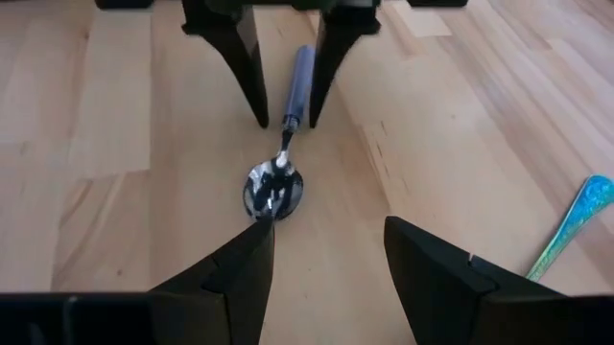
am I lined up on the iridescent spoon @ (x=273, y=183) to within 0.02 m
No.
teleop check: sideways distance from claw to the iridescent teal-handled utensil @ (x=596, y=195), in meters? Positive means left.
-0.189
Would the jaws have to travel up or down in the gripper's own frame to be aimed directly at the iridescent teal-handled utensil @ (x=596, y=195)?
down
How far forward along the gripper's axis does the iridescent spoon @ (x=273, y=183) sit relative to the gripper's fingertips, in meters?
0.070
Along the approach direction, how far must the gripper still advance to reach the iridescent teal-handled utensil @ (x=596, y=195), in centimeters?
9.6
